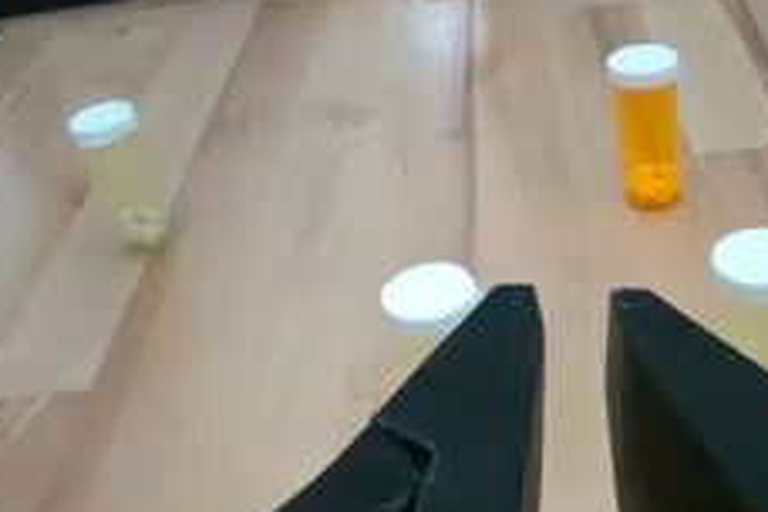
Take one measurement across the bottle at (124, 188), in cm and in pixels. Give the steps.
True size ≈ 6.5 cm
Endpoints: (96, 104), (144, 248)
Apparent size = sqrt((144 - 96)^2 + (248 - 104)^2) = 152 px
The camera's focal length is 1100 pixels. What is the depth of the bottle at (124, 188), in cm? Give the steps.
Depth = focal length * true size / apparent size = 1100 * 6.5 / 152 = 47.0 cm
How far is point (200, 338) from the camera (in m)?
0.40
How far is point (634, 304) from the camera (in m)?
0.10
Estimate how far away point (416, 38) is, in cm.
61.5
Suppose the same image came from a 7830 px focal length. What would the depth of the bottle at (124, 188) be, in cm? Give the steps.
Depth = focal length * true size / apparent size = 7830 * 6.5 / 152 = 334.8 cm
